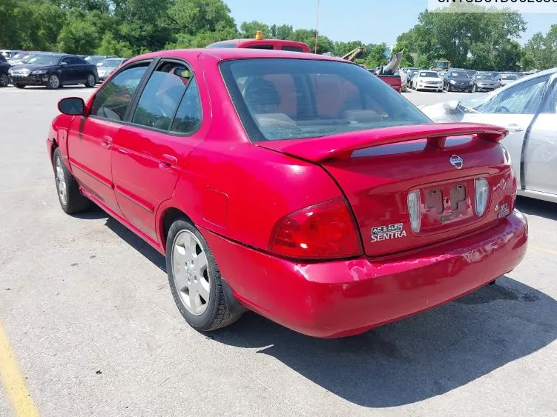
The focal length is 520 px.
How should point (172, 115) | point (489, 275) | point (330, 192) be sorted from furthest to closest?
1. point (172, 115)
2. point (489, 275)
3. point (330, 192)

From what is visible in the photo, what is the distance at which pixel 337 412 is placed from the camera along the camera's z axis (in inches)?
94.2

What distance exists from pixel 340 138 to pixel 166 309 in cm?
173

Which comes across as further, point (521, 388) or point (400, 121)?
point (400, 121)

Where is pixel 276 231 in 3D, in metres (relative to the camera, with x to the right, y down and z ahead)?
(-0.01, 0.10, 2.28)

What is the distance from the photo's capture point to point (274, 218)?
2276 millimetres

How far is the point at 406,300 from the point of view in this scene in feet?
7.69

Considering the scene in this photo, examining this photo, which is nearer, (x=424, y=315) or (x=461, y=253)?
(x=461, y=253)

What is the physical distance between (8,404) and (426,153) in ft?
7.59

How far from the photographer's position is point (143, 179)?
3.33 meters

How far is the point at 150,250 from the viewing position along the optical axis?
14.5 feet

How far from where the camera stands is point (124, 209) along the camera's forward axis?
150 inches

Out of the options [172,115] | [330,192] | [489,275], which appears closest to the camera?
[330,192]

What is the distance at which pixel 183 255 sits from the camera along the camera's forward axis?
308 centimetres

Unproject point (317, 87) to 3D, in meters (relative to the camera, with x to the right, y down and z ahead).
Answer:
(0.24, -0.75, 3.18)

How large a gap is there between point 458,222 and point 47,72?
24.6 meters

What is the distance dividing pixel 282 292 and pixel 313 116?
113 cm

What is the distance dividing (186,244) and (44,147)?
7.34 m

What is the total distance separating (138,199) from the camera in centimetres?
345

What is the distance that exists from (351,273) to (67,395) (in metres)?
1.50

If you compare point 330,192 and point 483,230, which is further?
point 483,230

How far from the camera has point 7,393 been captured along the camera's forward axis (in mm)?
2532

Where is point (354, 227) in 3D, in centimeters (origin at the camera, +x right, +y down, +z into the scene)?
(33, 8, 225)
